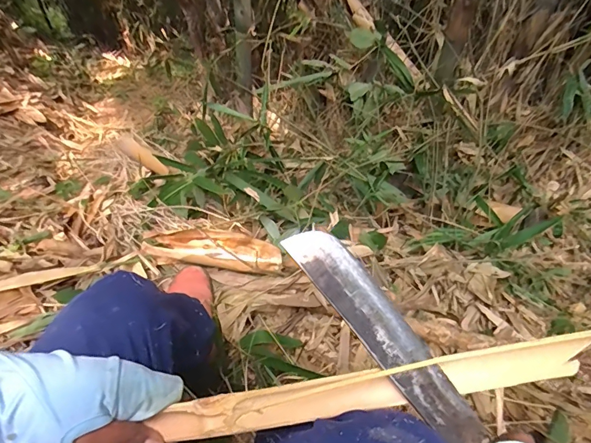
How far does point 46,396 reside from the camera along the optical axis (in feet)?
1.002

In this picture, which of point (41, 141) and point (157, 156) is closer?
point (157, 156)

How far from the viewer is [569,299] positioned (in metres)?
1.682

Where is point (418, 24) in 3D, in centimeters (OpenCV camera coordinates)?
(51.9, -83.4, 174.3)

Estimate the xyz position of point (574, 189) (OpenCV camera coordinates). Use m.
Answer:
(1.271, -0.144, 1.878)

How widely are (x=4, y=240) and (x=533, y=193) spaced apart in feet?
6.713

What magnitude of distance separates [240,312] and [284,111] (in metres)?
1.222

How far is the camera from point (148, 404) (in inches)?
12.81

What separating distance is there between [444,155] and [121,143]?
1.254 metres

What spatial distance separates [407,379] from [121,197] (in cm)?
125.1

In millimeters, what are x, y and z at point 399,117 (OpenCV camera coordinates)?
(456, -456, 1809)

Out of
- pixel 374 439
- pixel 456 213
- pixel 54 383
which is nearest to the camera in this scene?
pixel 374 439

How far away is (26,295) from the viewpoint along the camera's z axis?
982 mm

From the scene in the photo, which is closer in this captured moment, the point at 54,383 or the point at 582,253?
the point at 54,383

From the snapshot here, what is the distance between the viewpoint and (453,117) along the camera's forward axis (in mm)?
1662

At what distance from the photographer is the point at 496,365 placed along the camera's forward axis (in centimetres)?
32.1

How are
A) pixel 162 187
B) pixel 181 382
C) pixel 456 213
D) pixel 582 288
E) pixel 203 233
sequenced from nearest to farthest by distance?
pixel 181 382
pixel 203 233
pixel 162 187
pixel 456 213
pixel 582 288

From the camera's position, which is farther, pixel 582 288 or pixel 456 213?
pixel 582 288

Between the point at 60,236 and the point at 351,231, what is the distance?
92.8 cm

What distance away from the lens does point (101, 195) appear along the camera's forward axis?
1.393 m

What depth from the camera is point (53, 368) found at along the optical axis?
0.321m

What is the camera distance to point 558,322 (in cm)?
141.8

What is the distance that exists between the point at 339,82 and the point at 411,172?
0.487m
